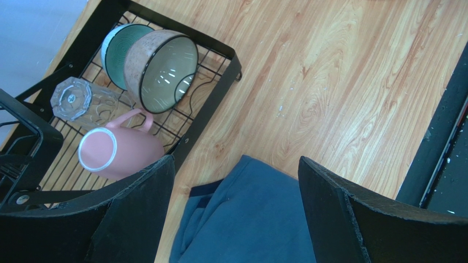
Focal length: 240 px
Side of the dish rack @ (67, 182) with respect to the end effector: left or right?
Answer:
Left
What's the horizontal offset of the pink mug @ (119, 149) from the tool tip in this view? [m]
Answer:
0.152 m to the left
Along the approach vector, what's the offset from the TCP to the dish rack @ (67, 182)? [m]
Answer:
0.131 m
